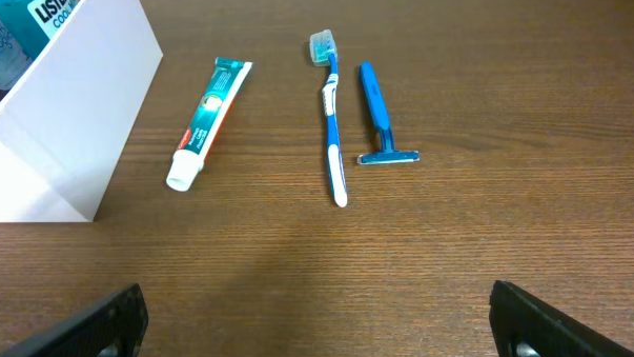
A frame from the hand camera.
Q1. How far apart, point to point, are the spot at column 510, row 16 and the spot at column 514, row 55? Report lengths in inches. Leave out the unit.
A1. 2.8

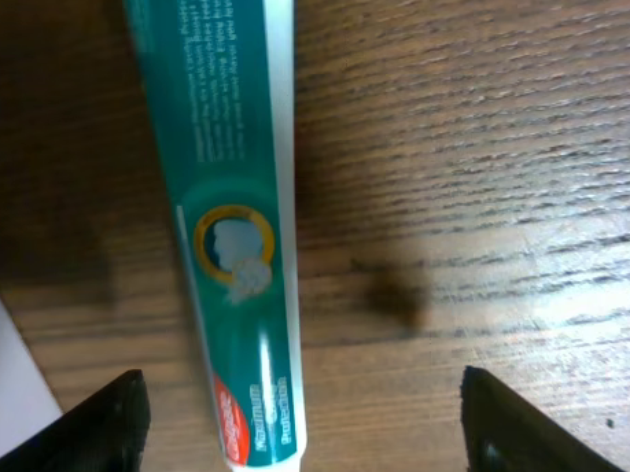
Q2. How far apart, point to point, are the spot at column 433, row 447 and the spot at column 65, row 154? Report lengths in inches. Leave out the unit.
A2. 4.9

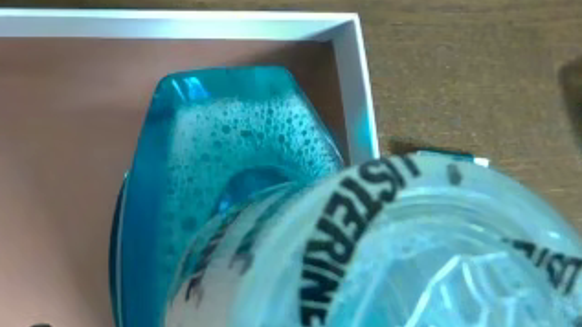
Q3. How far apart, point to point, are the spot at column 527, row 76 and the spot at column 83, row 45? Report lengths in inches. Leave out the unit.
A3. 8.0

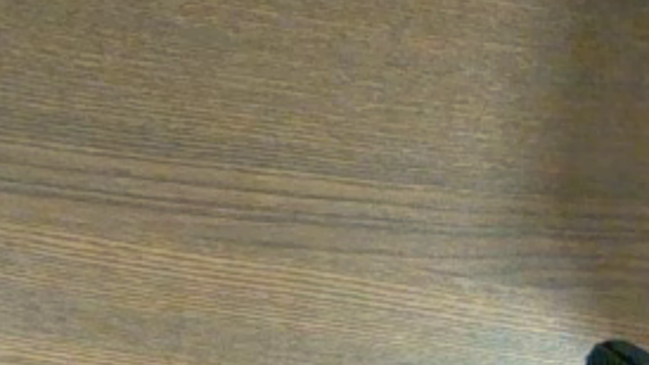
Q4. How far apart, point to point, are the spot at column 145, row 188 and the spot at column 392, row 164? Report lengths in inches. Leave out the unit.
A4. 4.1

